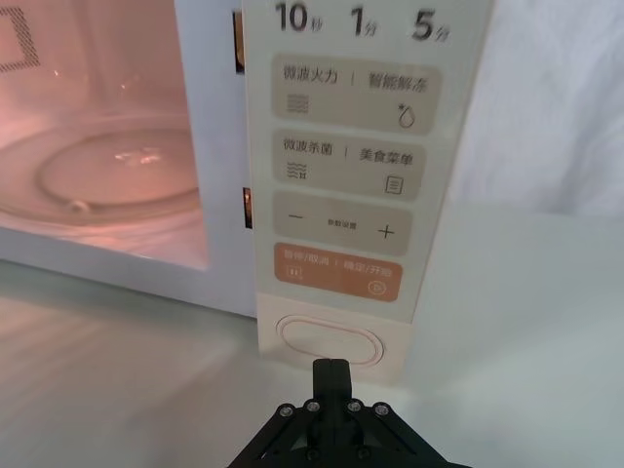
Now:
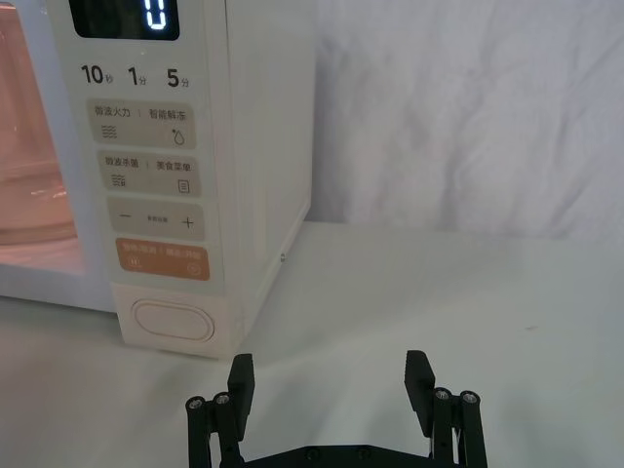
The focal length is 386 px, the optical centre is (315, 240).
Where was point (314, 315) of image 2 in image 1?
[459, 322]
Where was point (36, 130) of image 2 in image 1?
[107, 79]
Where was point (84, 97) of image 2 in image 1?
[271, 52]
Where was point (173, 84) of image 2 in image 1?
[420, 36]
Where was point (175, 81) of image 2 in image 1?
[425, 31]
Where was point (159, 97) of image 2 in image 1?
[391, 56]
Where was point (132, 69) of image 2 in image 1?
[357, 10]
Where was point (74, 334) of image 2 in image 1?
[190, 335]
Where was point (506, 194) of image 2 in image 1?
out of view
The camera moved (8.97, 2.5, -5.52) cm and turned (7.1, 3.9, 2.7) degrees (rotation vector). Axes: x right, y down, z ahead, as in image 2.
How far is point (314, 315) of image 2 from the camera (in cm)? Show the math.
Same point in image 1: (459, 322)
Lens distortion: small
Corrected for the turn = (459, 322) rotated by (-7.1, -3.9, -2.7) degrees = (439, 365)
Parallax in x = 439 - 314 = 125 px
Pixels from centre = 439 - 315 = 124 px
Depth = (focal length * move right - pixels from centre * move ahead) / parallax = (386 * 8.97 - 124 * (-5.52)) / 125 = (3462.42 - (-684.48)) / 125 = 4146.9 / 125 = 33.2 cm
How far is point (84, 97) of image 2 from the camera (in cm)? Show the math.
Same point in image 1: (271, 52)
Lens distortion: small
Corrected for the turn = (271, 52) rotated by (-7.1, -3.9, -2.7) degrees = (240, 109)
Parallax in x = 240 - 84 = 156 px
Pixels from centre = 240 - 315 = -75 px
Depth = (focal length * move right - pixels from centre * move ahead) / parallax = (386 * 8.97 - (-75) * (-5.52)) / 156 = (3462.42 - 414) / 156 = 3048.42 / 156 = 19.5 cm
